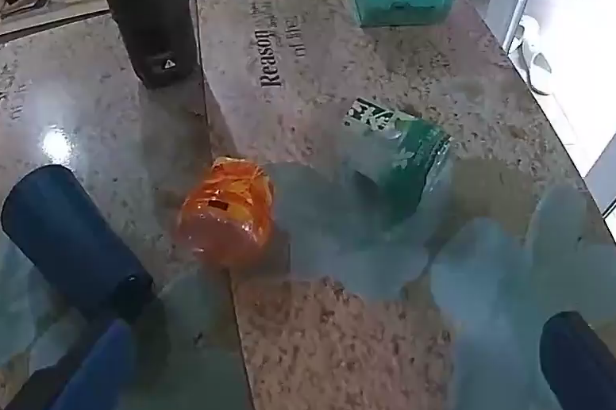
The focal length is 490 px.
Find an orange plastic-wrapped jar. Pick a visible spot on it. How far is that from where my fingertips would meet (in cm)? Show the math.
Where the fingertips would meet: at (342, 309), depth ≈ 12.9 cm
Orange plastic-wrapped jar: at (225, 216), depth ≈ 32.0 cm
Ahead = object depth − fingertip depth = 32.0 − 12.9 = 19.1 cm
Right of the fingertips ≈ -7.7 cm
Down from the fingertips ≈ -0.9 cm
Total distance = √(ahead² + right² + down²) = √(19.1² + (-7.7)² + (-0.9)²) = 20.6 cm
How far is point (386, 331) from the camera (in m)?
0.346
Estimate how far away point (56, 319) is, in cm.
33.4
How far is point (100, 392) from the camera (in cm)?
9.2
